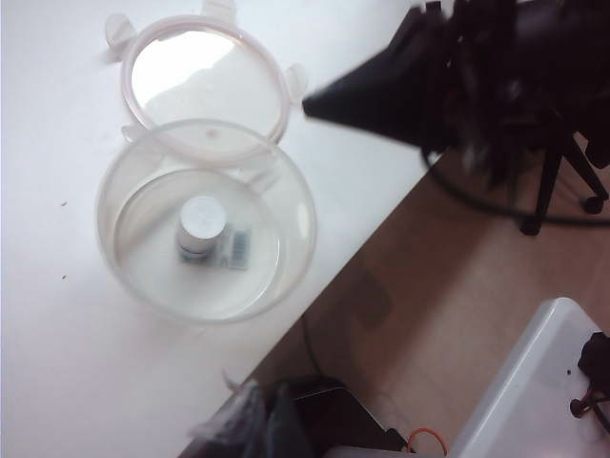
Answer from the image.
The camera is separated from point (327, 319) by 122 cm.
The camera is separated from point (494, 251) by 152 cm.
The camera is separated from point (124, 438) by 31 cm.
